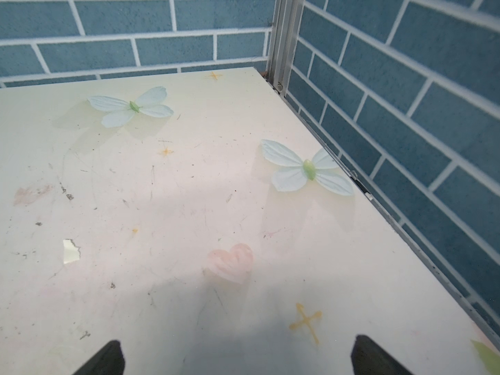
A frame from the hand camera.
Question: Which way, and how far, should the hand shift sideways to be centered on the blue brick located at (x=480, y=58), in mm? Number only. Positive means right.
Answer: 196

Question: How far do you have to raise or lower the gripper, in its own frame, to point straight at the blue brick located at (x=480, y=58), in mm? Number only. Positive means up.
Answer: 109

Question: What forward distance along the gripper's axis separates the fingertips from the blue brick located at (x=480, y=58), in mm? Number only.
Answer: 156

